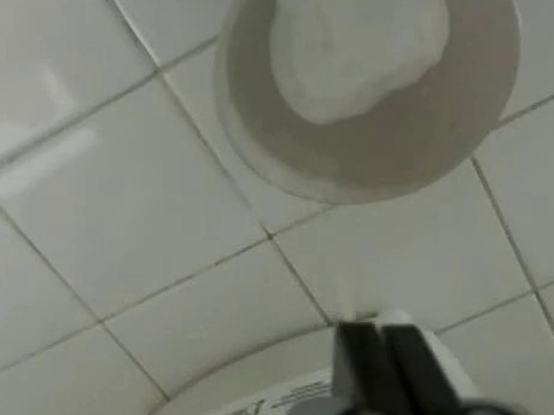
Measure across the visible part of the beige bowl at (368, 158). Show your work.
True size ≈ 12.4 cm
Edges: (216, 56), (518, 56)
Size in the image = 518 - 216 = 302 px
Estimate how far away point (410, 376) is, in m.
0.14
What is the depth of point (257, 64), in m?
0.40
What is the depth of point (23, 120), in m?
0.44
